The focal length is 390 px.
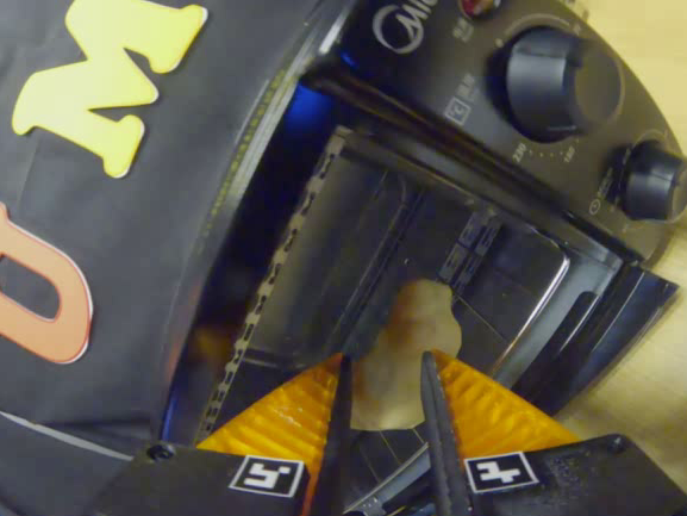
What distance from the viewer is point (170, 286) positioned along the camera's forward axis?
0.65m

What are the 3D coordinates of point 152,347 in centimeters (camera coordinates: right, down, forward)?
(-35.7, 20.0, 63.8)

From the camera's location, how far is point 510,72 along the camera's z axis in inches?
3.44

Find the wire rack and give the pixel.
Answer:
[379,248]

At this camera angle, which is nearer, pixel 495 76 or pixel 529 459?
pixel 529 459

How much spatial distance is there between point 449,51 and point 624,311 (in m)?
0.17

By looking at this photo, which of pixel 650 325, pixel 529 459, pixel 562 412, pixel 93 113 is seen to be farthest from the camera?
pixel 93 113

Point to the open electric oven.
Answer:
(450, 129)

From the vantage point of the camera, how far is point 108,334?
1.987ft

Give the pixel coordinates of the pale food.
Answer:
[408, 337]

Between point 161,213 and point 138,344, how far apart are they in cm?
28.0

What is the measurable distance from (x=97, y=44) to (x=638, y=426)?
0.88 metres

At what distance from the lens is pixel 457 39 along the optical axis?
0.261 ft

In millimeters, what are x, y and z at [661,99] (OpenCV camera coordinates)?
(212, -112, 166)

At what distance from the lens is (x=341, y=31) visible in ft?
0.23

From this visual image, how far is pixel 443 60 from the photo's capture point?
0.267 feet

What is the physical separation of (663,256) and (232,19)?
0.69m

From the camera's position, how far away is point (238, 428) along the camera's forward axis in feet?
0.30

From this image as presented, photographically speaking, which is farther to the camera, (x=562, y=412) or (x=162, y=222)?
(x=162, y=222)

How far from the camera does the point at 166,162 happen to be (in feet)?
1.95
